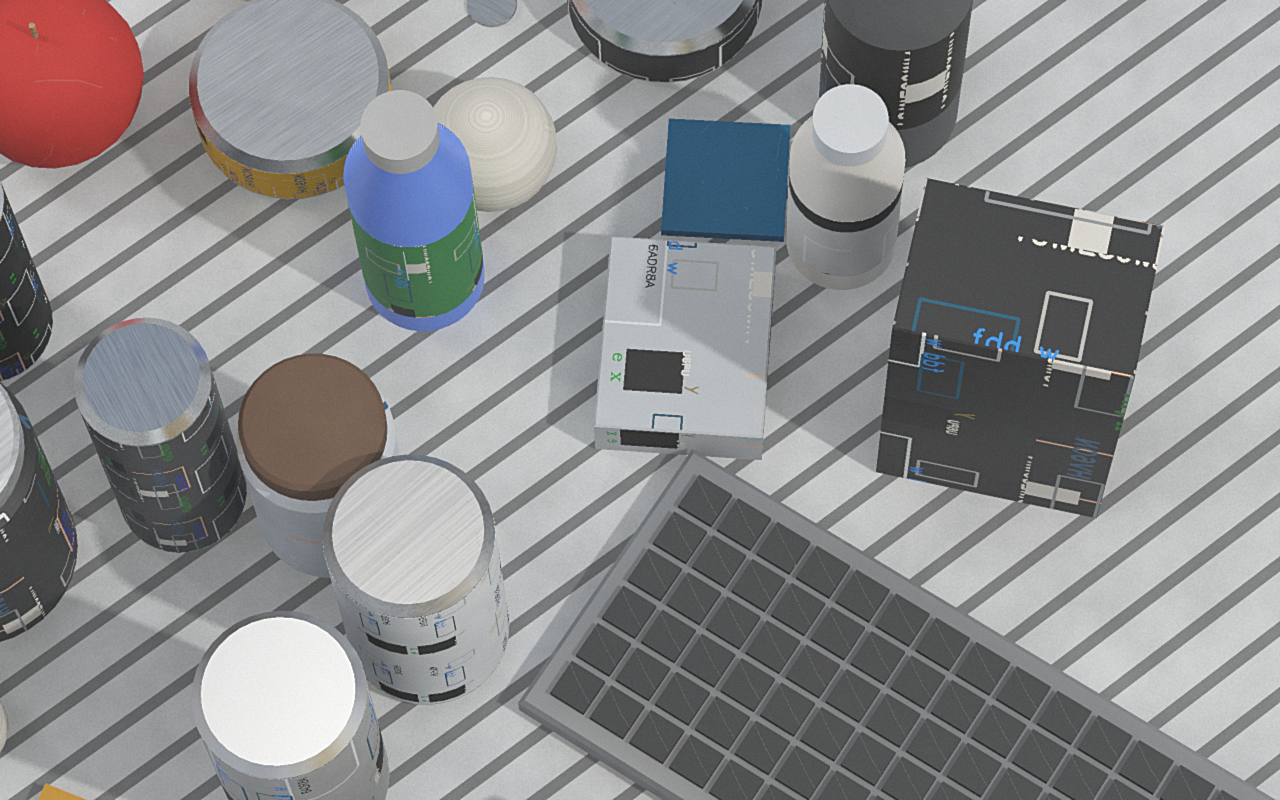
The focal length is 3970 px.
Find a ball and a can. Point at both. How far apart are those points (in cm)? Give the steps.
Ball: at (501, 139), depth ~ 164.7 cm
Can: at (289, 712), depth ~ 148.9 cm
Gap across the image ~ 23.7 cm
Depth gap = 164.7 - 148.9 = 15.8 cm
Straight-line distance = sqrt(gap across the image**2 + depth gap**2) = sqrt(23.7**2 + 15.8**2) = 28.5 cm
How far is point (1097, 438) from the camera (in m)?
1.557
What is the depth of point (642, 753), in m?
1.593
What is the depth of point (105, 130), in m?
1.665
